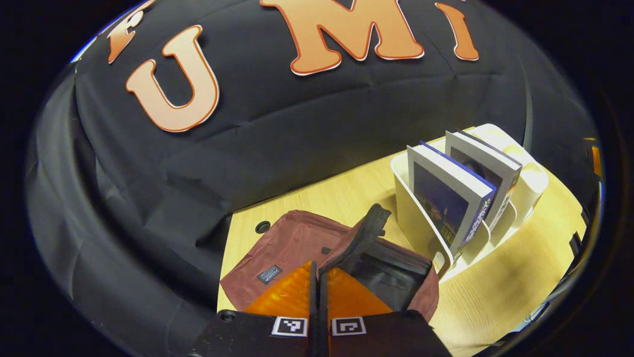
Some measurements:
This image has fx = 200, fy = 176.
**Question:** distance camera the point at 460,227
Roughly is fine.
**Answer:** The depth is 21 cm.

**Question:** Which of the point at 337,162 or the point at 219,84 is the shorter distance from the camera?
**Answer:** The point at 219,84 is the nearer one.

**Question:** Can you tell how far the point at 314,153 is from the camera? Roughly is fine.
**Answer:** About 57 cm.

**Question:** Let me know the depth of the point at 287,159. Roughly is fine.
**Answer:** About 56 cm from the camera.

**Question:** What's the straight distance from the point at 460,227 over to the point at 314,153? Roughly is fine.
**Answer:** Looks like 45 cm.

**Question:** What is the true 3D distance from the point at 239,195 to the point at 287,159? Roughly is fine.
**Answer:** About 22 cm.

